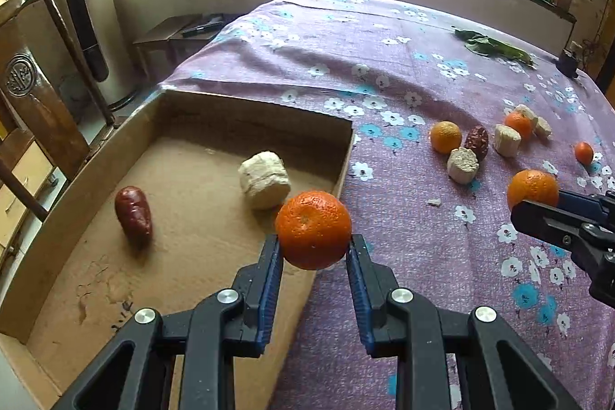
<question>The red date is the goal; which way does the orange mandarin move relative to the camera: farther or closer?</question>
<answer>farther</answer>
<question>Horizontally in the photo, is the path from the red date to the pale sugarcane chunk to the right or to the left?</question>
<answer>right</answer>
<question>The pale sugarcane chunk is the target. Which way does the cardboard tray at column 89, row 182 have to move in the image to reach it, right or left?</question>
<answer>right</answer>
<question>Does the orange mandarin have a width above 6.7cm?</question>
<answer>no</answer>
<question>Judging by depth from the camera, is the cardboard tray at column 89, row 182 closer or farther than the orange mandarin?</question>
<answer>farther</answer>
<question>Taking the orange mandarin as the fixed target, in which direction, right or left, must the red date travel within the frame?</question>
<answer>right</answer>
